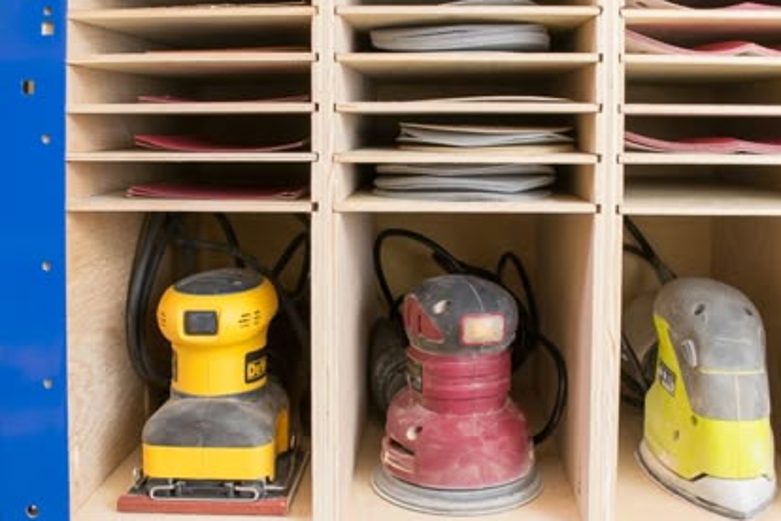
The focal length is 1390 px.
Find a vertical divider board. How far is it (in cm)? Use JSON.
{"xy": [325, 257], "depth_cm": 94.6}
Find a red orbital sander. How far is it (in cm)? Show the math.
Position in the image: (457, 404)
Edges: (457, 514), (459, 274)
Size in pixels = √((459 − 457)² + (514 − 274)²) = 240 px
True size ≈ 17.4 cm
Distance = focal length × true size / size in pixels = 1390 × 17.4 / 240 = 100.8 cm
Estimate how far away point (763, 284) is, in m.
1.14
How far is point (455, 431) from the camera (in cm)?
101.0
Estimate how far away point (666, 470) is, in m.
1.03
